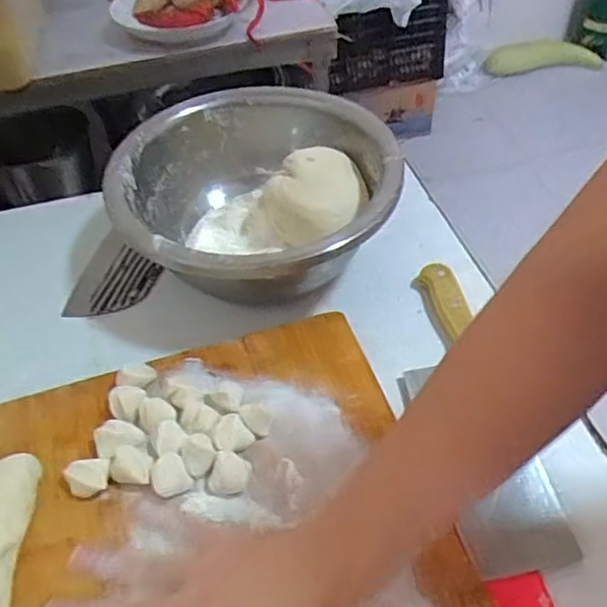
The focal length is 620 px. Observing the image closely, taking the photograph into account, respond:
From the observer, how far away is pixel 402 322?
0.59m

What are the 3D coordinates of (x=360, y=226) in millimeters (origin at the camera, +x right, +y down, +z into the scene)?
(48, -65, 525)

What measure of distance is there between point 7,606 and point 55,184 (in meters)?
0.83

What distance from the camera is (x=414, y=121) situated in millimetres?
2091

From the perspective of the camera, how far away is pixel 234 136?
27.99 inches

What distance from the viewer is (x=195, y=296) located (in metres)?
0.61

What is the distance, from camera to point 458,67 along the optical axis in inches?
82.54

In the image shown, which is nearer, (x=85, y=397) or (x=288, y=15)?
(x=85, y=397)

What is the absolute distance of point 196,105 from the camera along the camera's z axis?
681mm

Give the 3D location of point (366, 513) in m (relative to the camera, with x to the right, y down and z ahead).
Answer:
(0.034, 0.114, 0.338)

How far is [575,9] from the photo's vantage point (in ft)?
7.10

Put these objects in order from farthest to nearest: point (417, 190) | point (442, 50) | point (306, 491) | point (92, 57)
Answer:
point (442, 50) > point (92, 57) > point (417, 190) > point (306, 491)

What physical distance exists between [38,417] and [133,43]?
0.65 metres

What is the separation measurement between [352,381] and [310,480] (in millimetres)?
93

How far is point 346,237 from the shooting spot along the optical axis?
51.7cm

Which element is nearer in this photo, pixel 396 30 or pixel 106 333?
pixel 106 333

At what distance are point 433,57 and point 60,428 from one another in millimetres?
1785

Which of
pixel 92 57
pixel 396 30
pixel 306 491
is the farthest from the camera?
pixel 396 30

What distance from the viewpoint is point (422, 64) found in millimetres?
1948

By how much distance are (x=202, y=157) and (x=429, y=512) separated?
498mm

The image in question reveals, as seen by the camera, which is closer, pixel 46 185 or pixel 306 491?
pixel 306 491

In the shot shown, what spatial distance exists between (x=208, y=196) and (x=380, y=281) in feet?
0.72

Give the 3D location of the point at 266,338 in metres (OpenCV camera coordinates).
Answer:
(-0.033, 0.031, 0.546)
